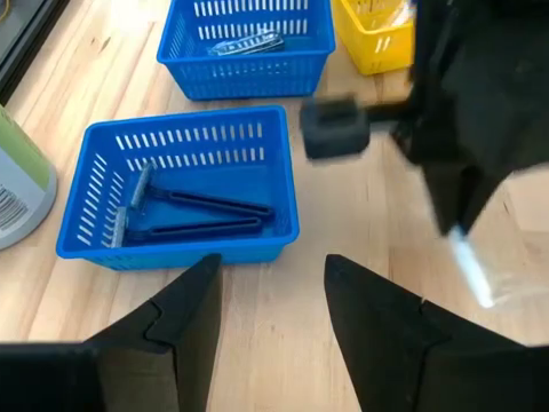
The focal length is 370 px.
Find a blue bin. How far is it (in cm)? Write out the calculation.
Location: (265, 74)
Edges: (159, 49), (333, 49)
Apparent size = 333 - 159 = 174 px
Real size ≈ 15.0 cm
Depth = focal length · real size / apparent size = 370 · 15.0 / 174 = 31.9 cm
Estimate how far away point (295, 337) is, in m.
0.24
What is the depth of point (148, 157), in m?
0.31
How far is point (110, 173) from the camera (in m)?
0.30
